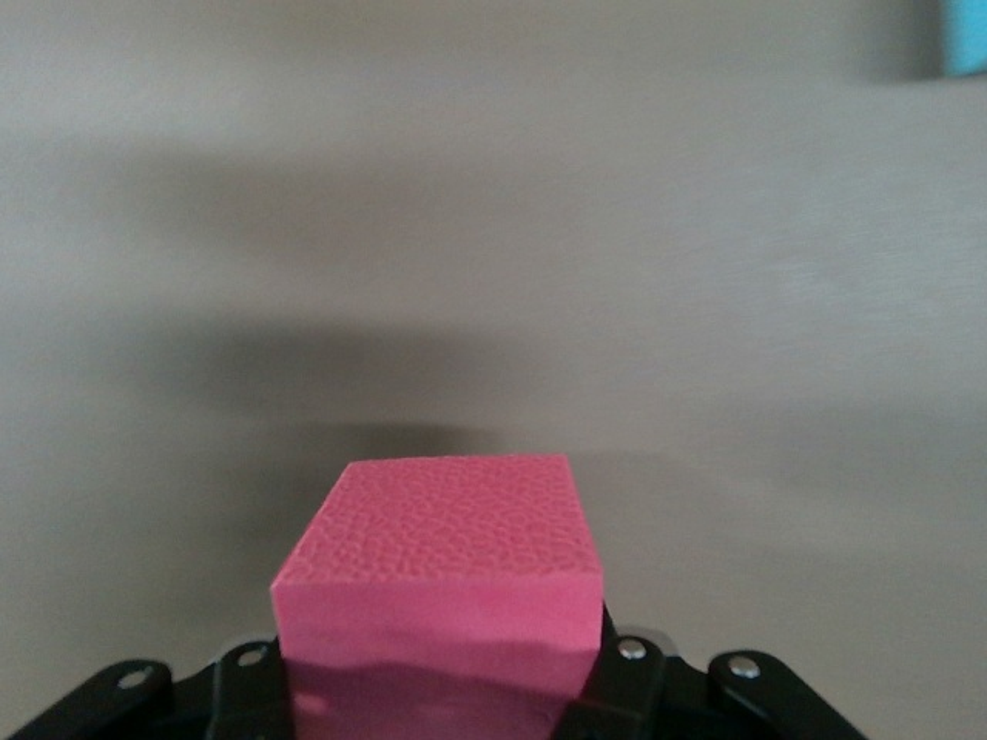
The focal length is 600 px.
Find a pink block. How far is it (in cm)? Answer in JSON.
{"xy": [437, 594], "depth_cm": 10.2}
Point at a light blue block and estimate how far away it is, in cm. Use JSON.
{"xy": [964, 62], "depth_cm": 19.0}
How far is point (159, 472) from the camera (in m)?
0.246
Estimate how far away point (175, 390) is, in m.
0.241
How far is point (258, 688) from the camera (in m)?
0.102
